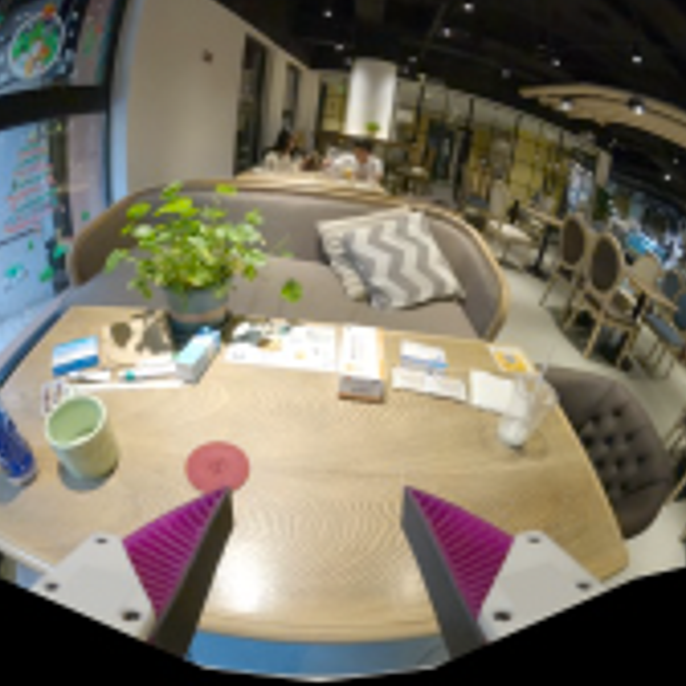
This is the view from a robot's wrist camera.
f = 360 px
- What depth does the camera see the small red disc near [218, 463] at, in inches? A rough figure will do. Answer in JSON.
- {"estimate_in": 18}
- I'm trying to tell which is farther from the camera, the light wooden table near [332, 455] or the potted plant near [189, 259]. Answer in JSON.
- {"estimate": "potted plant"}
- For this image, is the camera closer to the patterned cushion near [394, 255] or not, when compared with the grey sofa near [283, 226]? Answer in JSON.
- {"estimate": true}
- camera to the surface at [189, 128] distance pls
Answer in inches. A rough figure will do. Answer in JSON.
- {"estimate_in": 84}
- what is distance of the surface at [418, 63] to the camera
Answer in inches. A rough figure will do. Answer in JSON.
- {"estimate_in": 167}
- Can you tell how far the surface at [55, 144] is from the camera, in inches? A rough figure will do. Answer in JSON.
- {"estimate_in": 39}
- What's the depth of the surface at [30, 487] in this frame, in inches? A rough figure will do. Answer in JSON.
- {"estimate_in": 13}
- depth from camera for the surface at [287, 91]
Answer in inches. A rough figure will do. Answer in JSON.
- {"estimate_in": 173}
